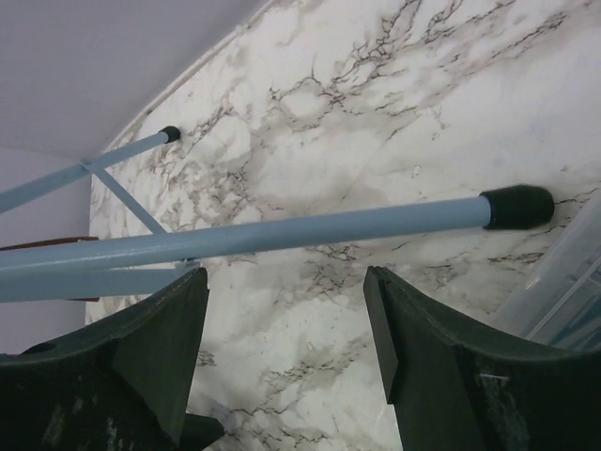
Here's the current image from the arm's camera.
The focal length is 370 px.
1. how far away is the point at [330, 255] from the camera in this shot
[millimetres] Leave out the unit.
256
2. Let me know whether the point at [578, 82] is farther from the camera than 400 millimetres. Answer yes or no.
No
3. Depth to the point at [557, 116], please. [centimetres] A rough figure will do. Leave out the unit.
16
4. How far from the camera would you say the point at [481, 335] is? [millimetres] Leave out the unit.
78
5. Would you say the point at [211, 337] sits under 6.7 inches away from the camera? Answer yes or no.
No
